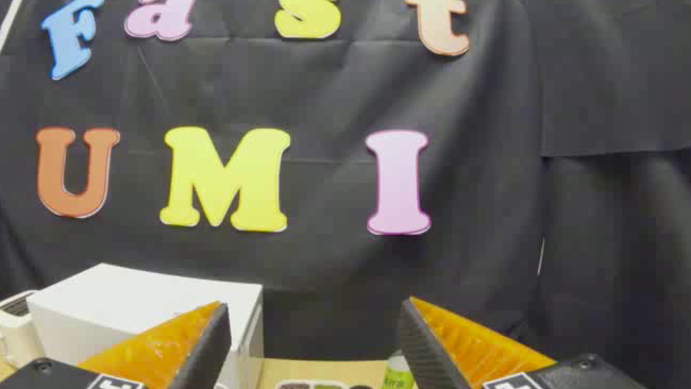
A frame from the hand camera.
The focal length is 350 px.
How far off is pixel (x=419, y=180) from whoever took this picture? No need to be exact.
I'd say 90cm.
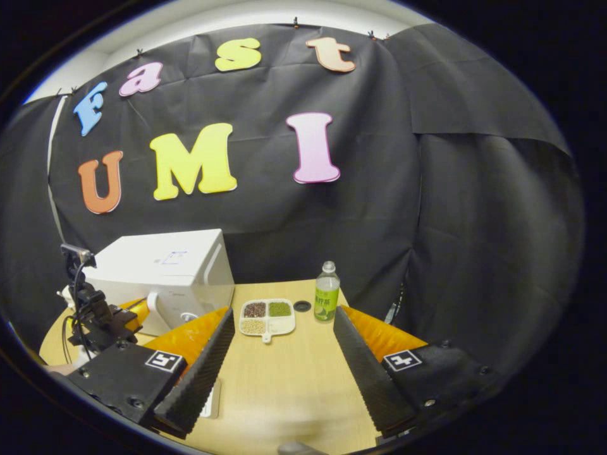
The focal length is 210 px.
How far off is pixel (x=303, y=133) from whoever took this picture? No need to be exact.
I'd say 67cm.
